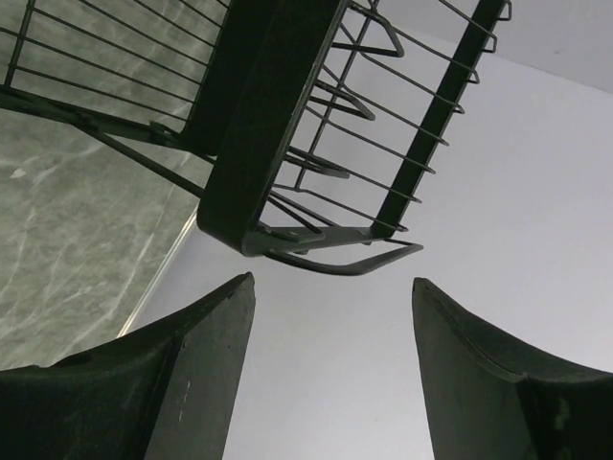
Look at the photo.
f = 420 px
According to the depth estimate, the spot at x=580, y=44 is 41 cm from the camera.
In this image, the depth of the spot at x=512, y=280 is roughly 43 cm.
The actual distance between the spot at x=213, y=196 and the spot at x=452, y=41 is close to 50 cm.
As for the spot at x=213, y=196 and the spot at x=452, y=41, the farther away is the spot at x=452, y=41.
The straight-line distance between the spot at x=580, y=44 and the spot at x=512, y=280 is 26 cm.
